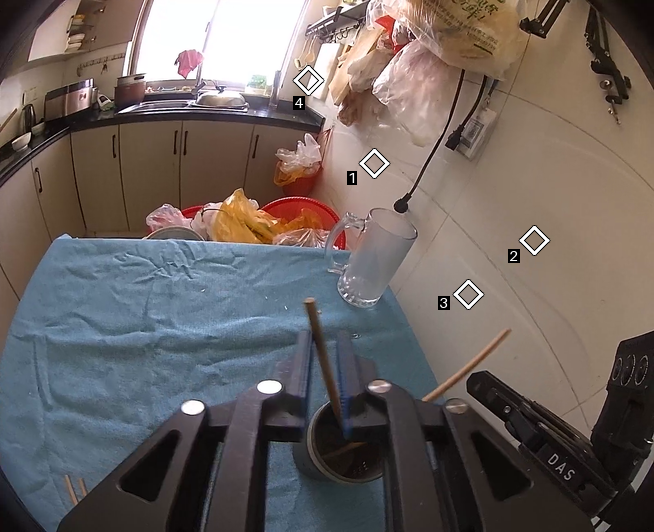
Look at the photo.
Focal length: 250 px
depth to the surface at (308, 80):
51.0 inches
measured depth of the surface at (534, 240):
11.6 inches
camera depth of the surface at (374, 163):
28.6 inches
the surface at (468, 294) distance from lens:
16.7 inches
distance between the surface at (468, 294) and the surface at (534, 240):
6.7 inches
